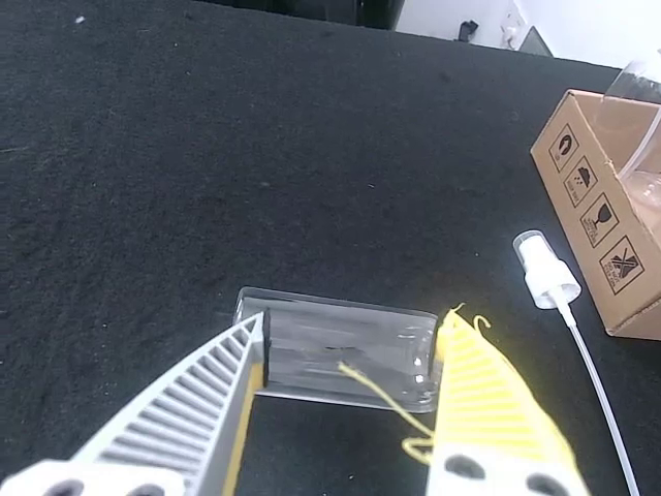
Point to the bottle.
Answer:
[341,357]

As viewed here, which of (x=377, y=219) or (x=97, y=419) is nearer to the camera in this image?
(x=97, y=419)

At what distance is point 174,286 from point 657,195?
316 mm

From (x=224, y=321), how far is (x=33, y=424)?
3.28 inches

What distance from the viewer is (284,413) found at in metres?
0.200

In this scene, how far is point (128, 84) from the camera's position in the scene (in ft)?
1.030

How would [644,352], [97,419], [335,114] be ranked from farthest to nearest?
[335,114], [644,352], [97,419]

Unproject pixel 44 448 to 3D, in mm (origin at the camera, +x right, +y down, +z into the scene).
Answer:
(-102, 78, 177)

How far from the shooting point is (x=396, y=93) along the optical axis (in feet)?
1.199

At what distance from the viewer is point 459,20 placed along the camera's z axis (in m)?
1.373

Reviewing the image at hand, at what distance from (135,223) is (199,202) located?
3.6cm

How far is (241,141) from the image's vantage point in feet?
0.981

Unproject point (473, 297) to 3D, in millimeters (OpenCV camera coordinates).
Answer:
(85, 30, 256)

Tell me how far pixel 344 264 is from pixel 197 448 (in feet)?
0.580

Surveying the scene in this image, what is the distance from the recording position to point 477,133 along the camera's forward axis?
352 millimetres

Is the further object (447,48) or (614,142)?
(447,48)

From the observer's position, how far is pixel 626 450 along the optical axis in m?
0.216

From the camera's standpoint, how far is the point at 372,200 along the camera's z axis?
28.8 centimetres
